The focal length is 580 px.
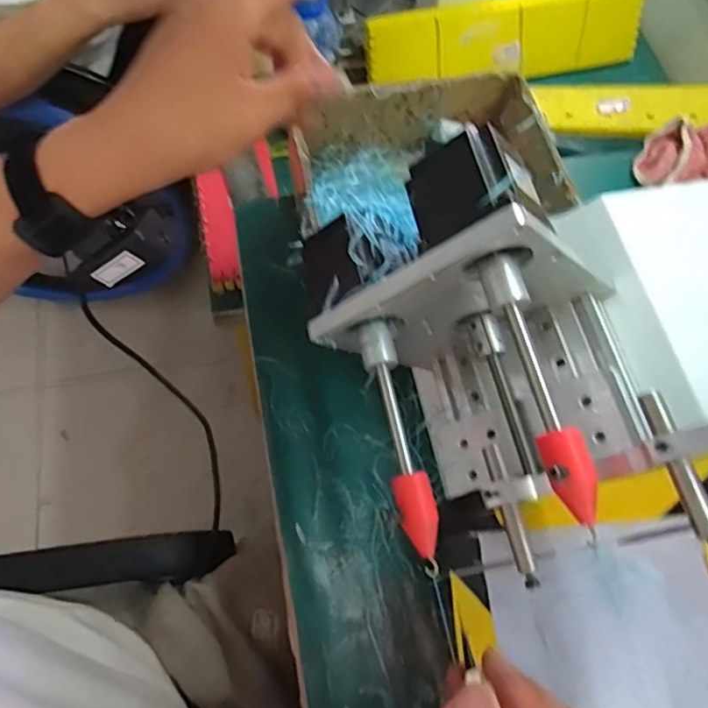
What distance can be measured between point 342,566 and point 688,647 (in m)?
0.21

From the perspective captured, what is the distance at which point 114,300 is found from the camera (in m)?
1.19

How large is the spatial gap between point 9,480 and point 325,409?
3.745 feet

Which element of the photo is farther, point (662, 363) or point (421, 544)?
point (662, 363)

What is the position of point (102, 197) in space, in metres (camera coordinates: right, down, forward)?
(-0.142, -0.089, 0.317)

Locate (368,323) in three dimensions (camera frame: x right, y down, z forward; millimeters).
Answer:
(8, -18, 332)

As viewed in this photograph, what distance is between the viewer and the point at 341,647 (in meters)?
0.38

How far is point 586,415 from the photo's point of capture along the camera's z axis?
32.8 cm

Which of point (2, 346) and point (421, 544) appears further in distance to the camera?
point (2, 346)

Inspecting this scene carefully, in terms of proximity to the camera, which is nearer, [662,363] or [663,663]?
[663,663]

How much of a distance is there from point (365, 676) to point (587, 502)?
21.1 cm

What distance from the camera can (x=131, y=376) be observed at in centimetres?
119.7

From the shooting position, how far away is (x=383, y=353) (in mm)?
331

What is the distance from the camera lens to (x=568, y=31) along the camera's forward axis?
2.298 feet

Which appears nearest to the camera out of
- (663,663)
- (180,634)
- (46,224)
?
(663,663)

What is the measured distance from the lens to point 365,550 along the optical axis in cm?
41.1

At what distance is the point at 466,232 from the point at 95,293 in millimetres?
1092

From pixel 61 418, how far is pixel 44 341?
211 millimetres

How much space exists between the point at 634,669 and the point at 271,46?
38.1 centimetres

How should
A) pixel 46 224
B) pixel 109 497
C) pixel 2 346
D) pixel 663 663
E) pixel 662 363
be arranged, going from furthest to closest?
1. pixel 2 346
2. pixel 109 497
3. pixel 662 363
4. pixel 46 224
5. pixel 663 663

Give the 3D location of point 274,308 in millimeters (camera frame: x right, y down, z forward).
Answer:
(-67, -38, 479)

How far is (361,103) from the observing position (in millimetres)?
476

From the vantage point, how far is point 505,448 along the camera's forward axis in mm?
359
